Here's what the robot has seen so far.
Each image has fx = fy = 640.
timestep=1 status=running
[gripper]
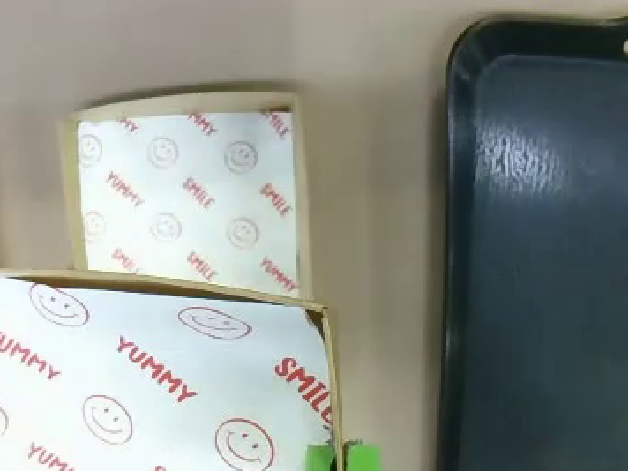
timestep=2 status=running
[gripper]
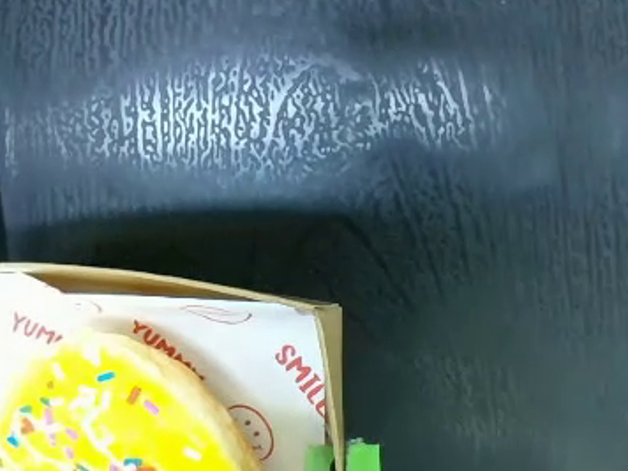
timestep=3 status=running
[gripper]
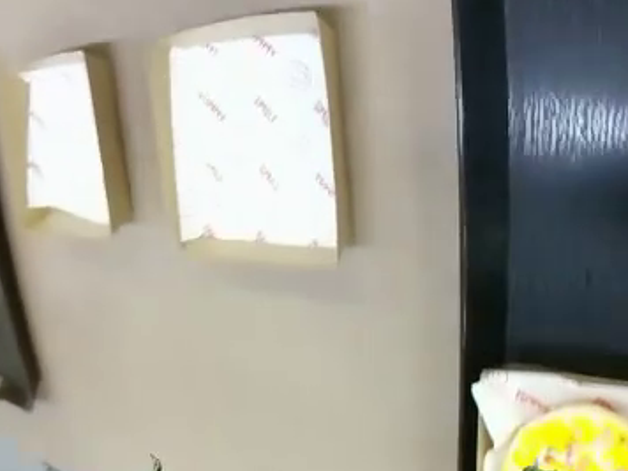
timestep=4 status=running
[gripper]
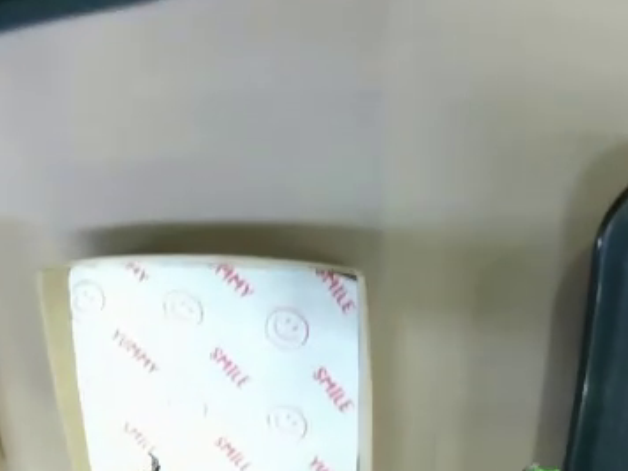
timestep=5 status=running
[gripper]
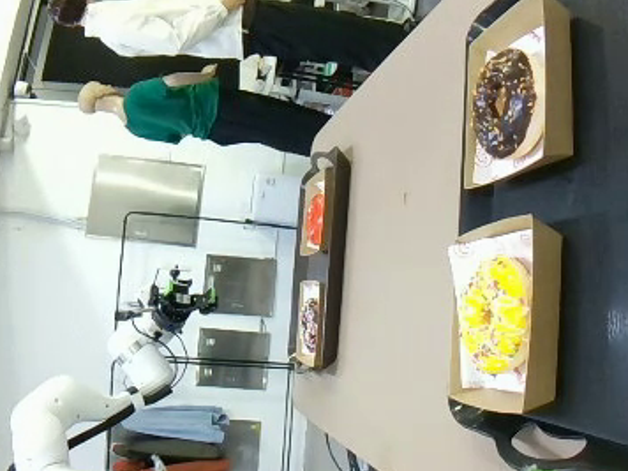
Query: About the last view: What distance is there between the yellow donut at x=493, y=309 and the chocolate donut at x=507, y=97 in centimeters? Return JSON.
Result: {"value_cm": 17.1}
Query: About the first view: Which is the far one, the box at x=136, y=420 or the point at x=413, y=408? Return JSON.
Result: {"value": "point at x=413, y=408"}
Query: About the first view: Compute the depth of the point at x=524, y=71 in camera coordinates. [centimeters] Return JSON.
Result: {"value_cm": 32.8}
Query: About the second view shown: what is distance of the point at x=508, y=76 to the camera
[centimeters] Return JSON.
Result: {"value_cm": 18.7}
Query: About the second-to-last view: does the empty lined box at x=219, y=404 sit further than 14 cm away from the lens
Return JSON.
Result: {"value": true}
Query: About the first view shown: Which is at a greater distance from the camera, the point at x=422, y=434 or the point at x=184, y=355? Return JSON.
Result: {"value": "point at x=422, y=434"}
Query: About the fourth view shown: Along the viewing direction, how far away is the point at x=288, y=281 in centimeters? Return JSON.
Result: {"value_cm": 24.2}
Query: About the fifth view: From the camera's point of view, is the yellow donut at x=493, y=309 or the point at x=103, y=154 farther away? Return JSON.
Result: {"value": "point at x=103, y=154"}
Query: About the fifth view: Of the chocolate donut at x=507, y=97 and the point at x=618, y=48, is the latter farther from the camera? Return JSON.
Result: {"value": false}
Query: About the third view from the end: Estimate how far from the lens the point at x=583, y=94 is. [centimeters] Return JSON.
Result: {"value_cm": 29.0}
